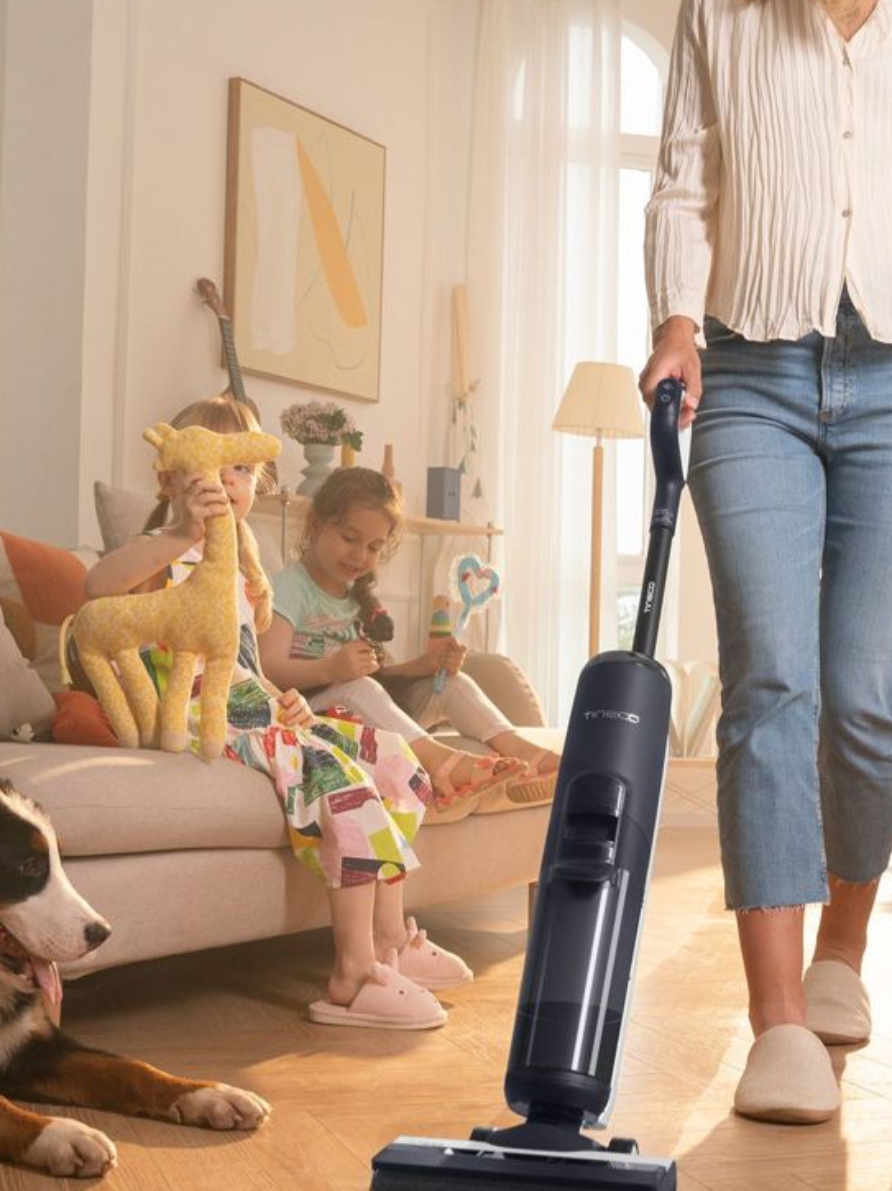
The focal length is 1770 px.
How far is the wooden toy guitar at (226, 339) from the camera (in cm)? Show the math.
Edge pixels: (211, 279), (252, 415)
True size ≈ 36.8 cm
Size in the image = √((252 − 211)² + (415 − 279)²) = 142 px
Depth = focal length × true size ÷ size in the image = 1770 × 36.8 ÷ 142 = 458.7 cm
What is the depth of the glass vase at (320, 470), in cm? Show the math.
Edge pixels: (318, 443), (311, 497)
True size ≈ 15.1 cm
Size in the image = √((318 − 311)² + (497 − 443)²) = 54 px
Depth = focal length × true size ÷ size in the image = 1770 × 15.1 ÷ 54 = 494.9 cm
